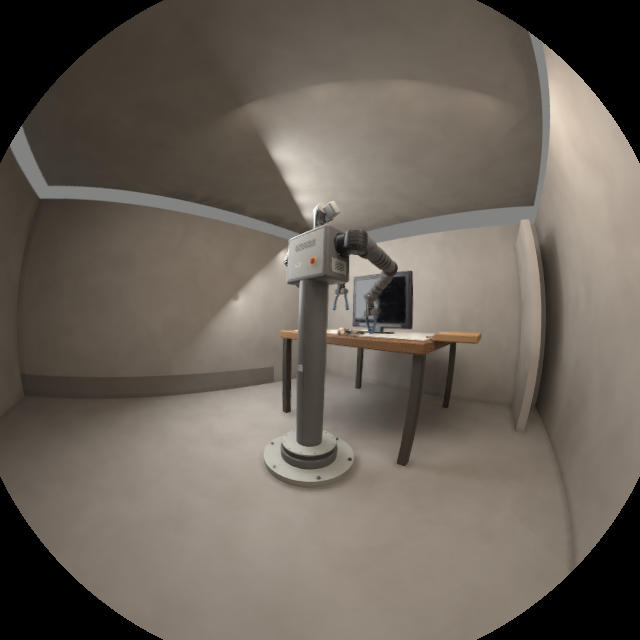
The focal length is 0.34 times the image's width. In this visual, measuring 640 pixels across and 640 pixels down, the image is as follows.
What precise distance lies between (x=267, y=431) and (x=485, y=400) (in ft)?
7.229

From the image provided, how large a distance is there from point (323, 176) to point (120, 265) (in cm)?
217.5

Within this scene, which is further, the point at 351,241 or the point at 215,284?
the point at 215,284

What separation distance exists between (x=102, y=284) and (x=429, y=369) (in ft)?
11.762

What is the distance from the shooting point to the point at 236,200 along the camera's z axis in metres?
2.183

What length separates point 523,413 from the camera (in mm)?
1018

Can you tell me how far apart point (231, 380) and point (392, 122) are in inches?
114.40

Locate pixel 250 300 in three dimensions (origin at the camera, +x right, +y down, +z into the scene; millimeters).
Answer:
(-829, -233, 2465)

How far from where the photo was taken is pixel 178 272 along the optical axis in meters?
1.836

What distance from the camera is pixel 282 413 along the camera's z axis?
176.4 cm

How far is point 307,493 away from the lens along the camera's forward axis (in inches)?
31.33

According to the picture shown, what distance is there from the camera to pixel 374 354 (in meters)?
2.800

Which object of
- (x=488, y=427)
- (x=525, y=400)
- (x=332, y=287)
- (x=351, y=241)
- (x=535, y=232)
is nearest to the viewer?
(x=351, y=241)

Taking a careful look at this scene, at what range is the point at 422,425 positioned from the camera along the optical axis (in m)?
1.484

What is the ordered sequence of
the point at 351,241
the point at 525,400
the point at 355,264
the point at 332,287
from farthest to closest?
the point at 332,287, the point at 355,264, the point at 525,400, the point at 351,241

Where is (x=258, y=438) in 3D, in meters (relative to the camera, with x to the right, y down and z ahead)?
(-0.427, 0.824, 1.295)

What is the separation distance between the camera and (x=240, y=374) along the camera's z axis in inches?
93.37

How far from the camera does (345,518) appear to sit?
0.628m

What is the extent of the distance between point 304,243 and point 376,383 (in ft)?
7.432

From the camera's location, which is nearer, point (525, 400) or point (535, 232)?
point (525, 400)

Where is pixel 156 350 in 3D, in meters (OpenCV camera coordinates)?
(-1.623, 0.303, 1.687)

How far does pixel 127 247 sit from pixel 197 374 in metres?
1.524
